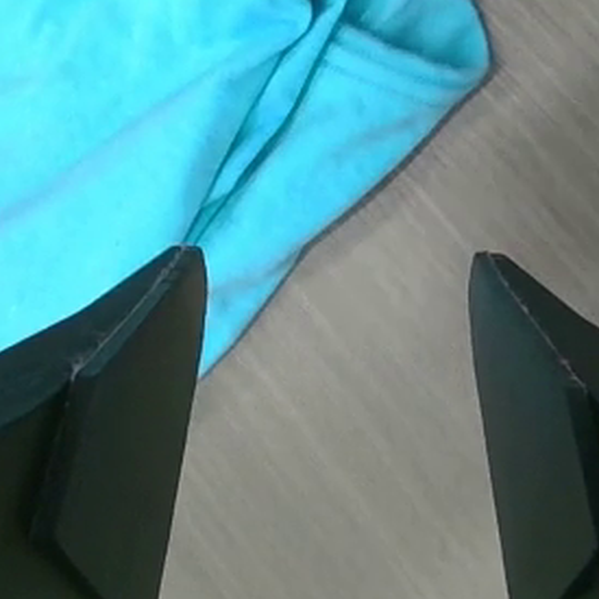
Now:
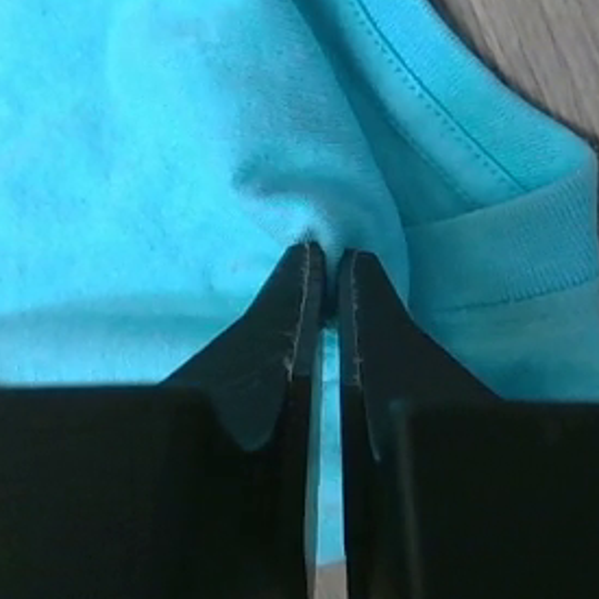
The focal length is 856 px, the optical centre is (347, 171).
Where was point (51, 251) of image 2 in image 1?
[103, 104]
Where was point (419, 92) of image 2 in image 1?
out of view
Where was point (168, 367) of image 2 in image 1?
[206, 133]
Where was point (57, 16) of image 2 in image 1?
out of view
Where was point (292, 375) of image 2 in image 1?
on the gripper
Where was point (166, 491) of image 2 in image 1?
on the gripper
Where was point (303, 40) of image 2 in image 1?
out of view
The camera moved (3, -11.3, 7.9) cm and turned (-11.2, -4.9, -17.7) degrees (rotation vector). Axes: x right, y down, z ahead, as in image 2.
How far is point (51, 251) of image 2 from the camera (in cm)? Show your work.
Same point in image 1: (103, 104)
Lens distortion: small
Corrected for the turn = (103, 104) rotated by (11.2, 4.9, 17.7) degrees = (229, -126)
Parallax in y = -126 − 251 = -377 px
Pixels from centre = -126 − 171 = -297 px
Depth = (focal length × move down − pixels from centre × move ahead) ÷ parallax = (856 × (-11.3) − (-297) × 7.9) ÷ (-377) = (-9672.8 − (-2346.3)) ÷ (-377) = -7326.5 ÷ (-377) = 19.4 cm
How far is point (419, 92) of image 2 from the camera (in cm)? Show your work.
Same point in image 1: out of view, so can't triangulate
Depth by eye ≈ 16.0 cm
